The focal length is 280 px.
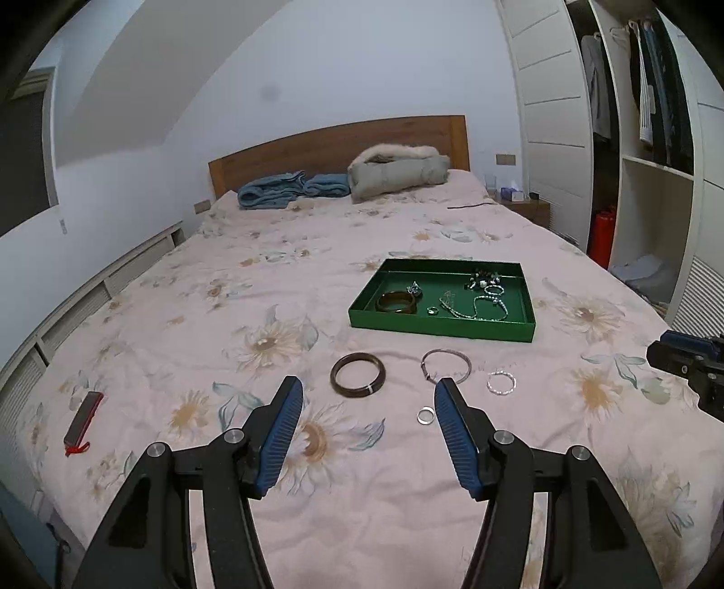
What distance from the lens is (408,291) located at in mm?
534

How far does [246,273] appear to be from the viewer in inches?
30.57

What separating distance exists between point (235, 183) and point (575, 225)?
7.629 ft

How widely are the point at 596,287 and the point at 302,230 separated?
3.404ft

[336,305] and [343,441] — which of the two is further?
[336,305]

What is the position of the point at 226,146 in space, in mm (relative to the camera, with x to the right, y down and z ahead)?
(-1063, -1212, 1632)

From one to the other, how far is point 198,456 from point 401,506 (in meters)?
0.23

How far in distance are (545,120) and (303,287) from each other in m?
1.85

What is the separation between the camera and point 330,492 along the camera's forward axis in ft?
0.77

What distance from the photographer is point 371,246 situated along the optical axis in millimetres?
806

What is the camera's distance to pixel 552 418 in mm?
255

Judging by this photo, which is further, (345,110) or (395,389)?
(345,110)

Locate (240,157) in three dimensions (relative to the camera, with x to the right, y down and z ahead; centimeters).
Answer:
(-92.9, -110.0, 166.2)

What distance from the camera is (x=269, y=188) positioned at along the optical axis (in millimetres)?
1488

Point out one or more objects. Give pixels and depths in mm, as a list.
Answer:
- grey fur-trimmed coat (398,172): 1311 mm
- bed (317,281): 649 mm

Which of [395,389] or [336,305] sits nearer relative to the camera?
[395,389]

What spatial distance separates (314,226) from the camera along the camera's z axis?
111.5 cm

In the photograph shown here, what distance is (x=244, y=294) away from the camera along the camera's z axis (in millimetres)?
651
